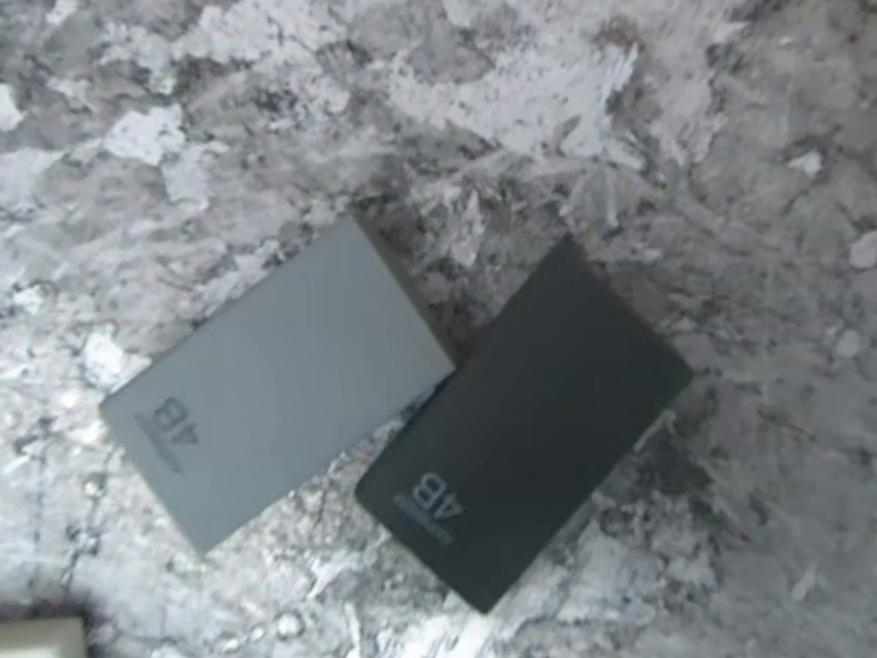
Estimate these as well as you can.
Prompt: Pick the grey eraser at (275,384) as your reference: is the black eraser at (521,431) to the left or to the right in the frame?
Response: Right

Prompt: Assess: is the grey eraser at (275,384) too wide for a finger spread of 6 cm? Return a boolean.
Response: False

